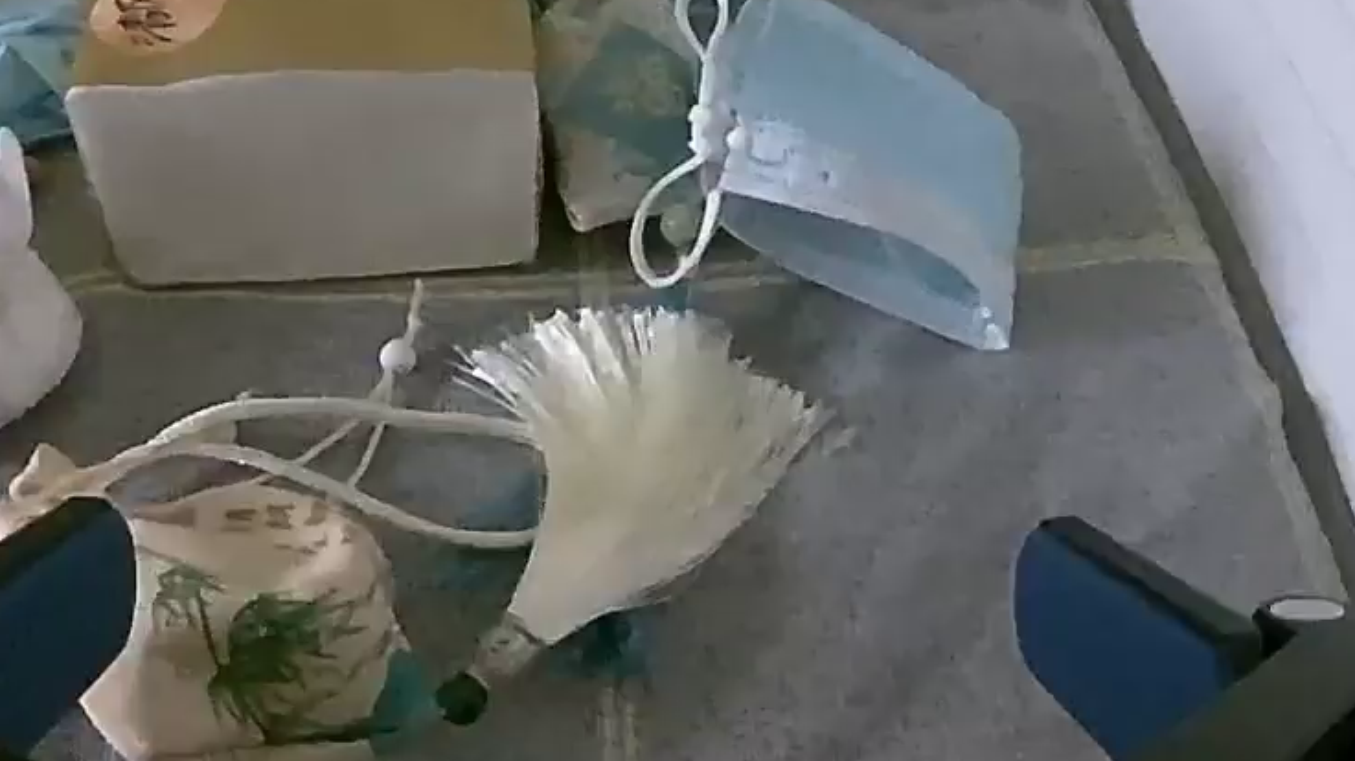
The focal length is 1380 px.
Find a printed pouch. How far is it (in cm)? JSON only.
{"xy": [261, 646], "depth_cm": 19.8}
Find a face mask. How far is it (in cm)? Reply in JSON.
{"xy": [868, 177], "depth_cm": 26.8}
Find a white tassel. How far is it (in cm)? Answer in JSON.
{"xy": [648, 434], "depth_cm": 26.3}
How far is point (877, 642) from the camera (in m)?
0.24
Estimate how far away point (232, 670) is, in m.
0.20
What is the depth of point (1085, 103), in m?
0.35
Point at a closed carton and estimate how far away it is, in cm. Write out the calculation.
Position in the image: (317, 30)
Endpoints: (87, 33), (529, 12)
Apparent span = sqrt((529 - 87)^2 + (33 - 12)^2) = 442 px
Real span: about 9.1 cm
Distance from the camera = focal length * real span / apparent span = 1380 * 9.1 / 442 = 28.4 cm
